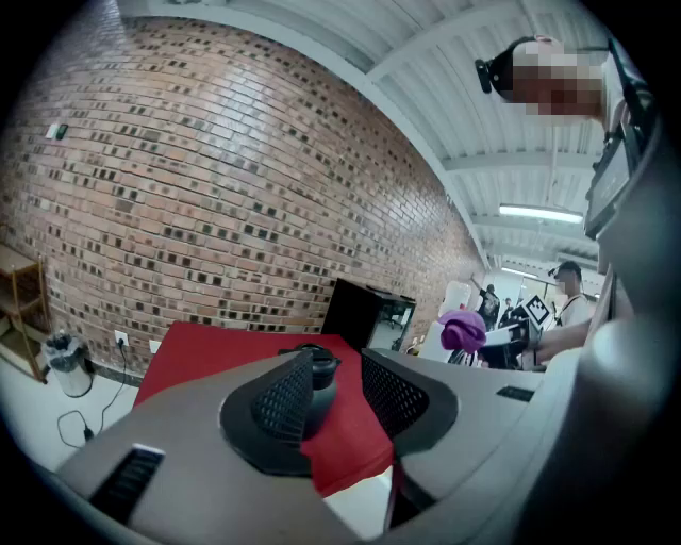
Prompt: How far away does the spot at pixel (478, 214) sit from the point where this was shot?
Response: around 2.695 m

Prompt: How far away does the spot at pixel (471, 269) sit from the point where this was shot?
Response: around 3.321 m

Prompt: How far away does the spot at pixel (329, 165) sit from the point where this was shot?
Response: around 0.920 m

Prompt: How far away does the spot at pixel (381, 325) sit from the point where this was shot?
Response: around 0.821 m

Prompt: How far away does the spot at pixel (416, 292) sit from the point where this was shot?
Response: around 1.830 m

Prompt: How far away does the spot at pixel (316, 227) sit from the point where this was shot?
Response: around 0.968 m

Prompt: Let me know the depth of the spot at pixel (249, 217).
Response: around 0.757 m

